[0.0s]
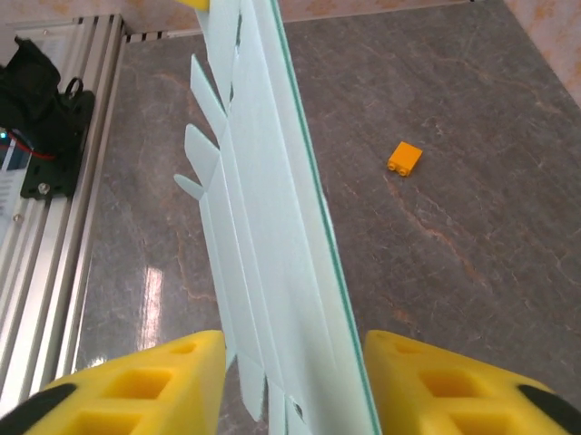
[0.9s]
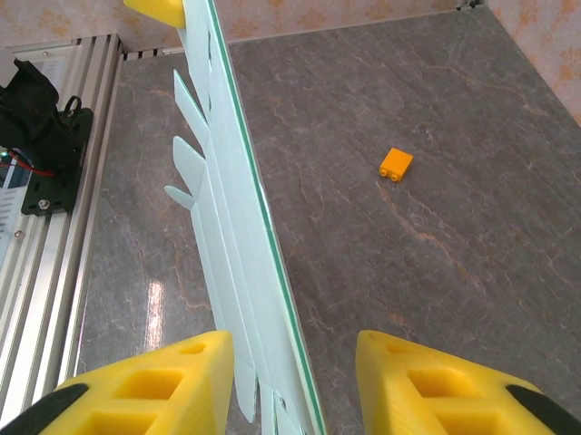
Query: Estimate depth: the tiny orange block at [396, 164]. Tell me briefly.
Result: Along the camera's viewing axis, the tiny orange block at [396, 164] is 48.1 cm out.
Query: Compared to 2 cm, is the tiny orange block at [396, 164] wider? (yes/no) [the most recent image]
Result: yes
